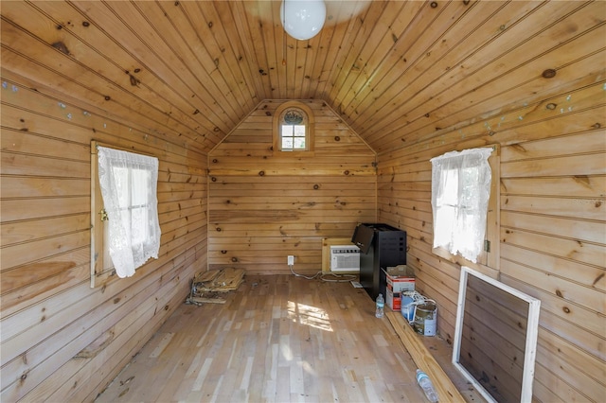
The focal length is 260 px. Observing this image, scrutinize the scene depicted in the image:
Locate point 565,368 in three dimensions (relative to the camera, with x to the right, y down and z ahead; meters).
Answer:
(1.41, 0.90, 1.39)

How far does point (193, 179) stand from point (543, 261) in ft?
12.3

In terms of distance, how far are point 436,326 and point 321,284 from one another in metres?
1.74

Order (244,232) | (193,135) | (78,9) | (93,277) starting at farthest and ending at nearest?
(244,232), (193,135), (93,277), (78,9)

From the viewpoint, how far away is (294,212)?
436 centimetres

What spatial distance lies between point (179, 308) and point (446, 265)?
3.06 m

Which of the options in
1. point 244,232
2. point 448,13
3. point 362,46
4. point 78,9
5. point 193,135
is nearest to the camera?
point 78,9

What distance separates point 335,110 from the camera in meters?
4.17

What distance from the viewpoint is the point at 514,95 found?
5.33 ft

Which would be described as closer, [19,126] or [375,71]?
[19,126]

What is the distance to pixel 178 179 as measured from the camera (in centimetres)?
318

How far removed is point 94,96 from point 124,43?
0.46 m

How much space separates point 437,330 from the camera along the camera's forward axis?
2.64 meters

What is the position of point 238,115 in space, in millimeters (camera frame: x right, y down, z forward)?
(-971, -1283, 3881)

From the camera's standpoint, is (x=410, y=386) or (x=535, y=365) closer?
(x=535, y=365)

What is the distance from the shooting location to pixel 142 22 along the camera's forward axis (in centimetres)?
143

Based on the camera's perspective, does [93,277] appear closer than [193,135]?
Yes

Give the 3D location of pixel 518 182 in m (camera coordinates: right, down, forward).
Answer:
(1.43, -0.13, 1.72)

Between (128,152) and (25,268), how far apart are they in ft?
3.53

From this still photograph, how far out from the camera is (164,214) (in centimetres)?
281

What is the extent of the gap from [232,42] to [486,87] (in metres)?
1.96

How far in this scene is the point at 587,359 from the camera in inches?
51.0

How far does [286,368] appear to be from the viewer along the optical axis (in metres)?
2.13
